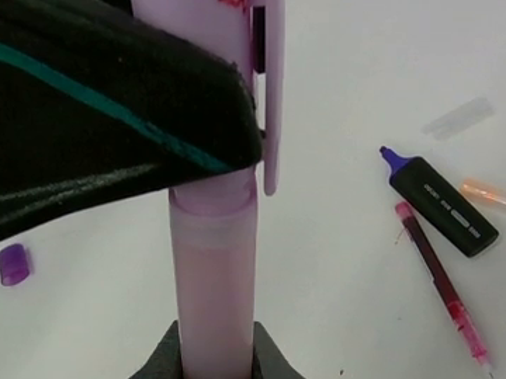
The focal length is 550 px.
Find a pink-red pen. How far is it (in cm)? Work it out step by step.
Location: (443, 289)
Edges: (398, 204), (487, 366)
Size in pixels = √((487 - 398)² + (366 - 204)²) = 185 px
Real size ≈ 11.6 cm
Distance from the camera = focal length · real size / size in pixels = 550 · 11.6 / 185 = 34.5 cm
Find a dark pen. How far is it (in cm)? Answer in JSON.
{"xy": [442, 202], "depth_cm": 34.5}
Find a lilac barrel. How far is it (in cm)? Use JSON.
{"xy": [214, 329], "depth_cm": 9.7}
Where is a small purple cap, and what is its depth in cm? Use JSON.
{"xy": [13, 263], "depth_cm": 47.6}
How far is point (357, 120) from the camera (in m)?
0.411
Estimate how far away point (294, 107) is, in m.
0.439
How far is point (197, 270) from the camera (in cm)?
8.9
